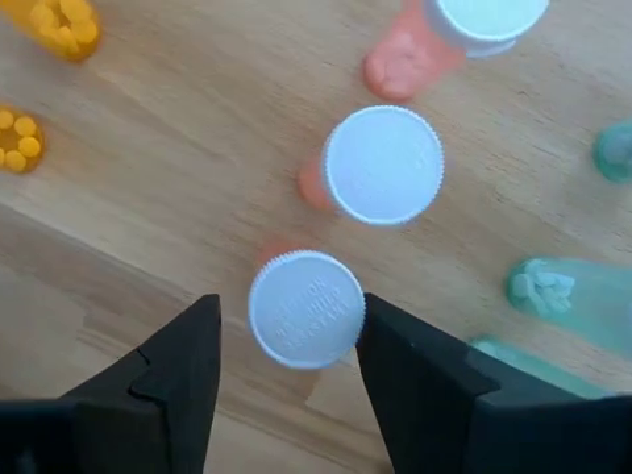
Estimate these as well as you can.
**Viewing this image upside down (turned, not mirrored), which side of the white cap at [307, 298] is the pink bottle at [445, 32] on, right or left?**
left

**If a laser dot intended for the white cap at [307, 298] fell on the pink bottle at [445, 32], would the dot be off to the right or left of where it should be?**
right

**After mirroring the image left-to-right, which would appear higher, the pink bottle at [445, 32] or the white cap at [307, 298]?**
the pink bottle

